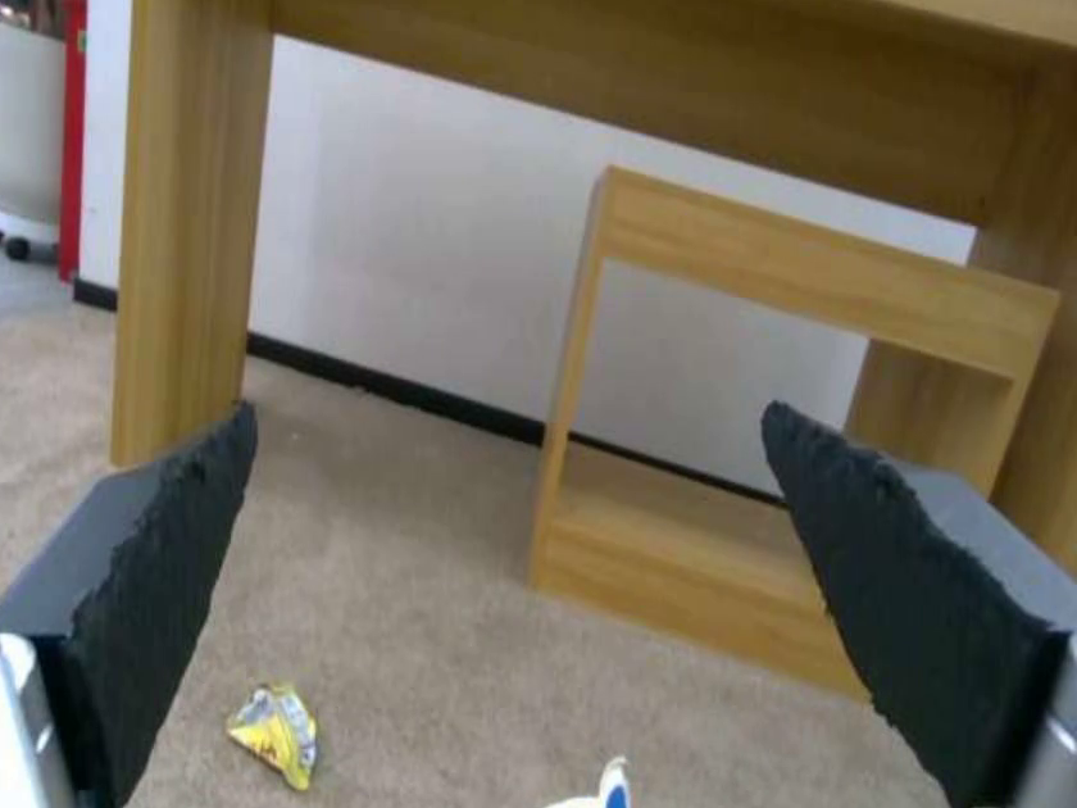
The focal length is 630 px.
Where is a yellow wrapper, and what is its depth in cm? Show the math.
Pixel: (275, 730)
Edge pixels: (262, 761), (305, 706)
Apparent size = sqrt((305 - 262)**2 + (761 - 706)**2) = 70 px
Physical size ~ 5.7 cm
Distance from the camera = focal length * physical size / apparent size = 630 * 5.7 / 70 = 51.3 cm
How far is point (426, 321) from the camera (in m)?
1.420
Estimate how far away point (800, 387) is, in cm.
132.4
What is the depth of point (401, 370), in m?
1.447
